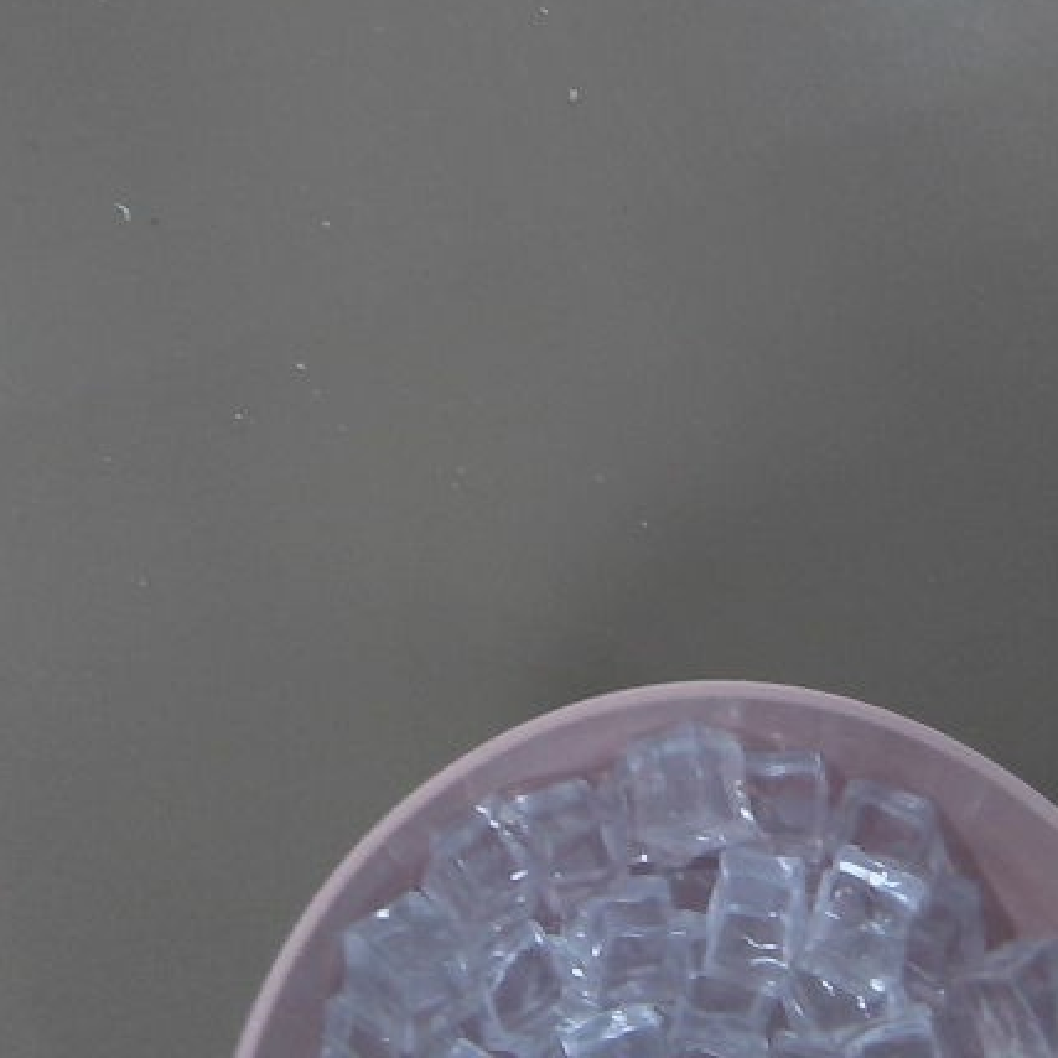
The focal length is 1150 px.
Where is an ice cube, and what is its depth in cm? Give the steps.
Location: (761, 890)
Edges: (742, 982), (770, 854)
Apparent span = √((770 - 742)² + (982 - 854)²) = 131 px
Actual span ≈ 2.9 cm
Distance from the camera = focal length · actual span / apparent span = 1150 · 2.9 / 131 = 25.5 cm
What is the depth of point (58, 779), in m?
0.341
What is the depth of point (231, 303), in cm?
37.5
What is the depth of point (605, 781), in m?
0.265
